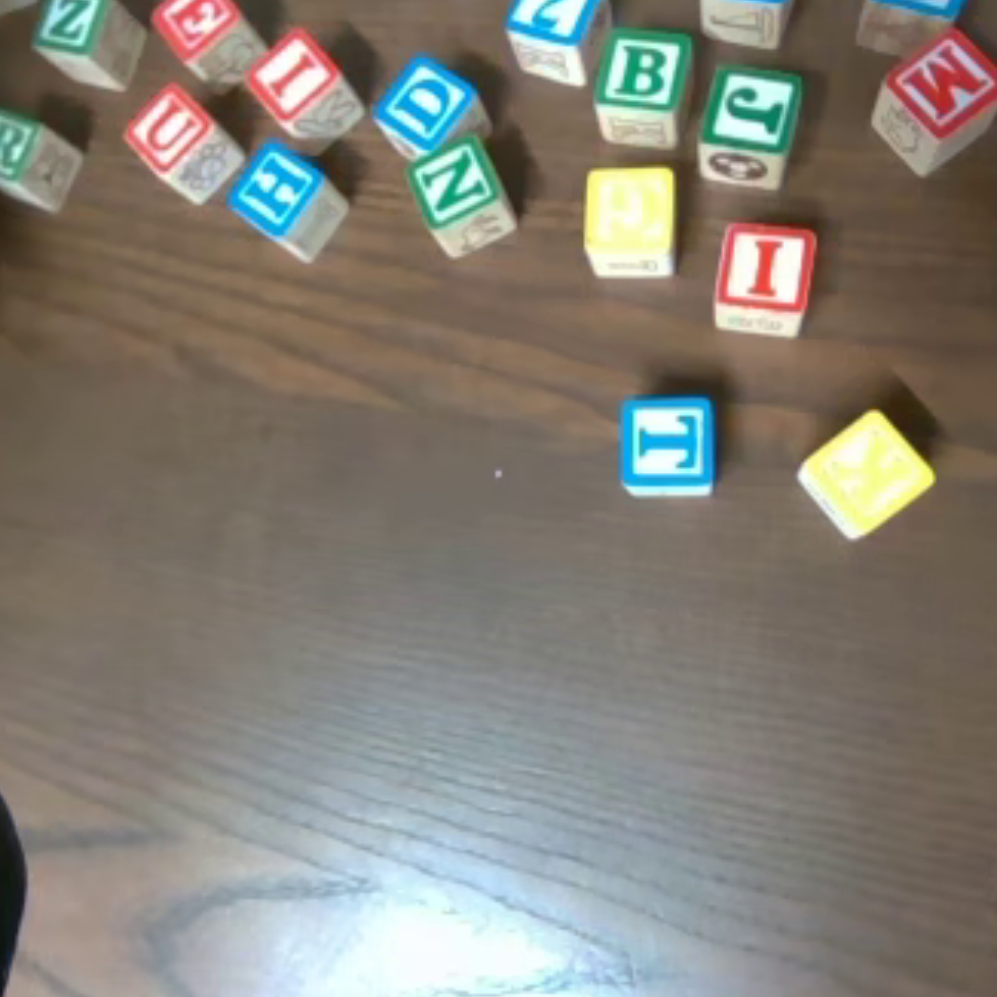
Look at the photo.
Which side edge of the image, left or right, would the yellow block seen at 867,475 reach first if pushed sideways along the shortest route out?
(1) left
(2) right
(2) right

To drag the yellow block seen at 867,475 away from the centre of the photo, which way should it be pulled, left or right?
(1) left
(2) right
(2) right

